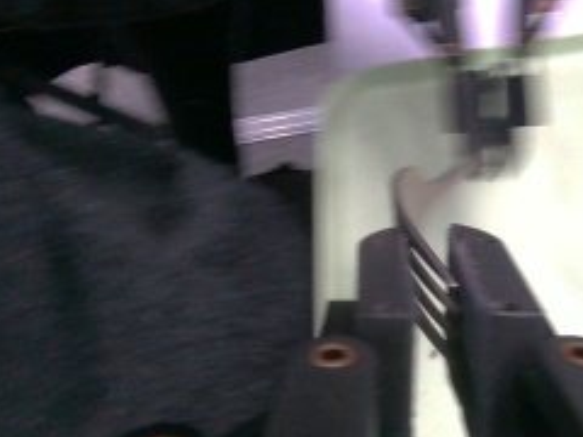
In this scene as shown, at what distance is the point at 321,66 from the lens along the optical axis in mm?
1393

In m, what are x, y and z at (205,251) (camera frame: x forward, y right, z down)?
(0.283, -0.043, 0.017)

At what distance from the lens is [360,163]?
0.30 meters

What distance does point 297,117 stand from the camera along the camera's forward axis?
1536 millimetres

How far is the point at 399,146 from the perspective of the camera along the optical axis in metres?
0.30

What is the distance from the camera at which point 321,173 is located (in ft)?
0.95

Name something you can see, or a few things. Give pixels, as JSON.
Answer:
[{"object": "prongs", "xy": [423, 270]}]

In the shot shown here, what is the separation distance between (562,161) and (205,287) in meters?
0.19

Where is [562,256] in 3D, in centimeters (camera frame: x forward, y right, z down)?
(22.2, 12.2, 1.7)

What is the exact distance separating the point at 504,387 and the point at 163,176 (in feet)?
0.91

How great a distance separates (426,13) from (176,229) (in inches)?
6.62

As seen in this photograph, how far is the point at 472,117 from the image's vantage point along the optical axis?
18.5cm

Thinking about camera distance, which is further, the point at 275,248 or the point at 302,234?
the point at 302,234

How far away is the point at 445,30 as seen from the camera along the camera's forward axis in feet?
0.67

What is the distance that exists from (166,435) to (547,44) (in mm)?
328

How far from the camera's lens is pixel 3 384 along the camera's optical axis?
19.3 cm

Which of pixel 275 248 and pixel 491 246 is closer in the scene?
pixel 491 246

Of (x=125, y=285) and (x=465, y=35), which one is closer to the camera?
(x=465, y=35)
